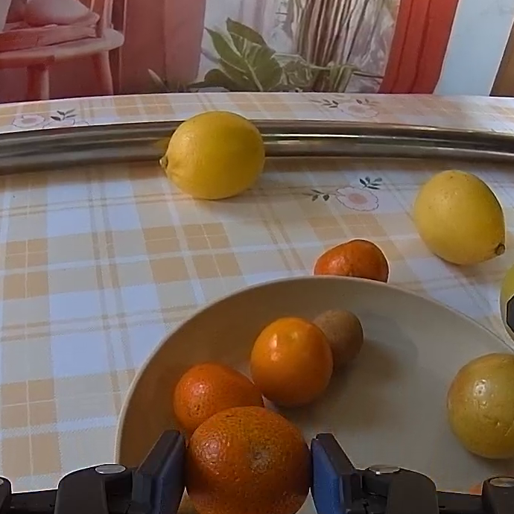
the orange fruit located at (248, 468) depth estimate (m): 0.133
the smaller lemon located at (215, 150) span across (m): 0.059
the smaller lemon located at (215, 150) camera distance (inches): 12.8
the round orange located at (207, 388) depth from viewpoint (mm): 207
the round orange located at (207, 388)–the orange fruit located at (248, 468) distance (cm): 7.6
